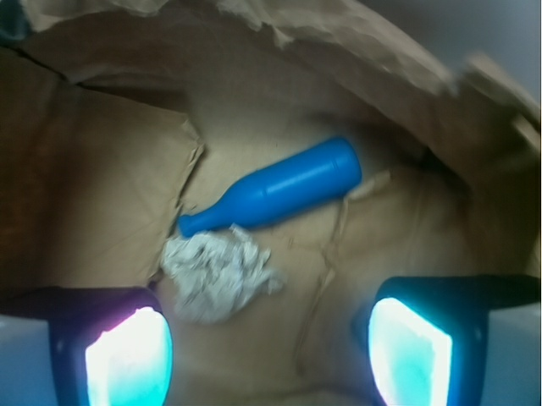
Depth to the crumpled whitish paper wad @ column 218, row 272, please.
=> 15.3 cm
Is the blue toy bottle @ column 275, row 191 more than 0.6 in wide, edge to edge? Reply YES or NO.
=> YES
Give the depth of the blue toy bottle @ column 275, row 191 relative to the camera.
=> 15.8 cm
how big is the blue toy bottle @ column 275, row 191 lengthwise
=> 11.0 cm
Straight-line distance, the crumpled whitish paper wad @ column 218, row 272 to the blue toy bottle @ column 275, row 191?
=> 5.5 cm
